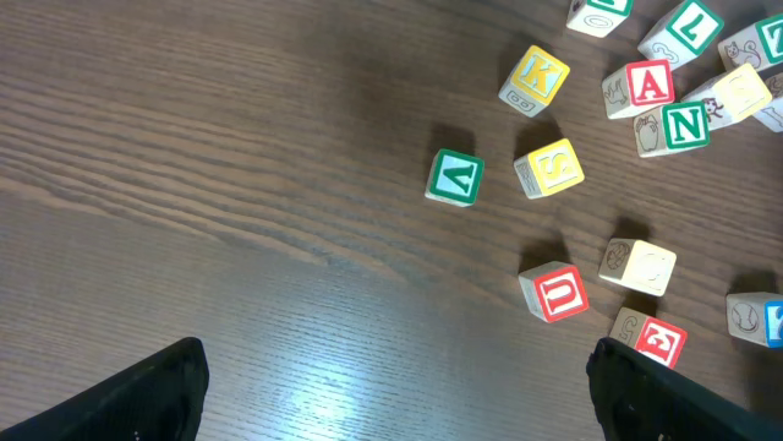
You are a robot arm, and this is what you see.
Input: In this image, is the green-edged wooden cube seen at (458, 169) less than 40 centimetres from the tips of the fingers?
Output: Yes.
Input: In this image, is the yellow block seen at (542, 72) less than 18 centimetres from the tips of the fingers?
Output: No.
